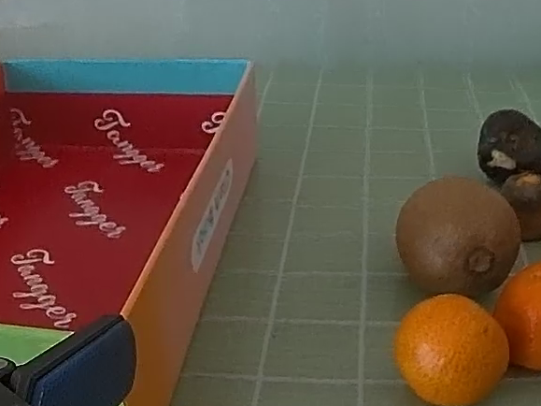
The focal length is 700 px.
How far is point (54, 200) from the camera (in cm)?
36.6
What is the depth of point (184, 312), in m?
0.260
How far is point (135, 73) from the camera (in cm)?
41.0
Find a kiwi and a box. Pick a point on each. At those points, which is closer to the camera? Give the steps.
Kiwi: at (457, 235), depth ~ 28.1 cm
Box: at (179, 282), depth ~ 25.4 cm
Compare the depths: 25.4 < 28.1
Closer: box
